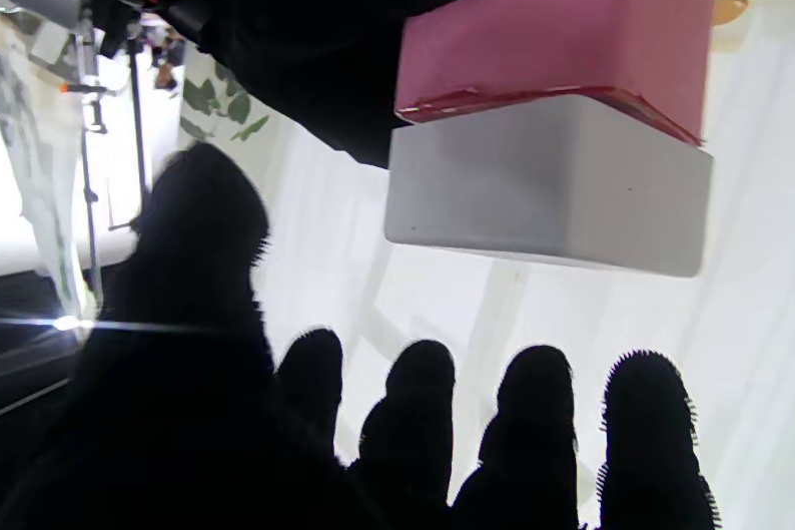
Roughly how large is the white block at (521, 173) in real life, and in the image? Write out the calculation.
Real size ≈ 7.3 cm
Edges: (391, 159), (708, 195)
Size in the image = sqrt((708 - 391)^2 + (195 - 159)^2) = 319 px
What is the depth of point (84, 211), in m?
1.481
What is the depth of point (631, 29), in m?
0.101
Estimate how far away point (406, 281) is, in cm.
70.0
